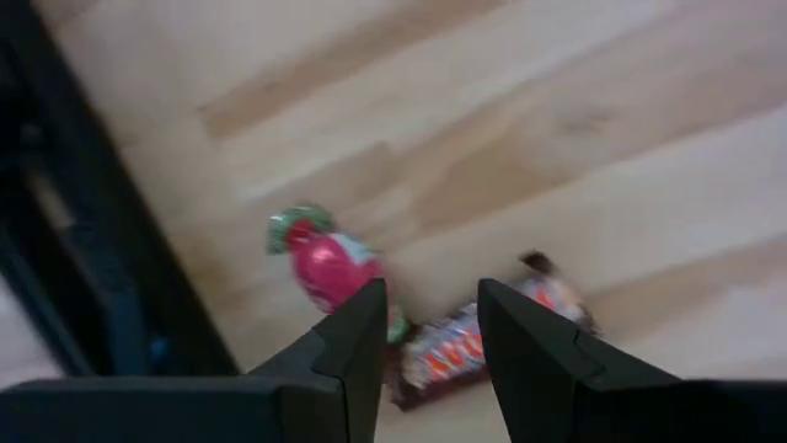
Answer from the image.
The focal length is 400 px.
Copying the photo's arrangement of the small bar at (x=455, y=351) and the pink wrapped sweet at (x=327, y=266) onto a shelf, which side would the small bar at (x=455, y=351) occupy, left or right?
Right.
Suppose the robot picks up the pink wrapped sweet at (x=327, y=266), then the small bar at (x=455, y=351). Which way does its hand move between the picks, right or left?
Right.
